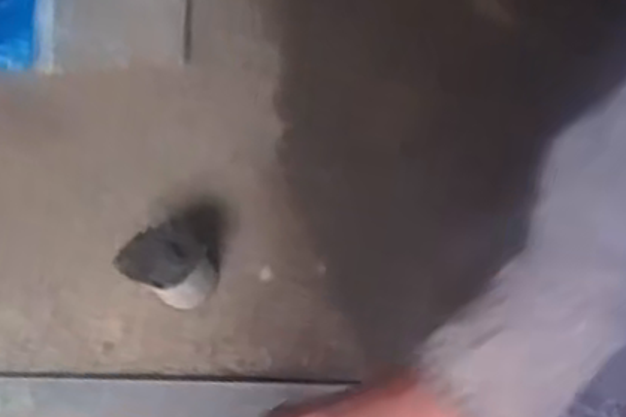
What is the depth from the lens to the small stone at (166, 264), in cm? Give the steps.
Edge pixels: (136, 233), (205, 302)
Actual span across the line of sight: about 8.3 cm
Apparent span = sqrt((205 - 136)^2 + (302 - 233)^2) = 98 px
Focal length: about 1040 px
Distance from the camera = focal length * actual span / apparent span = 1040 * 8.3 / 98 = 88.1 cm
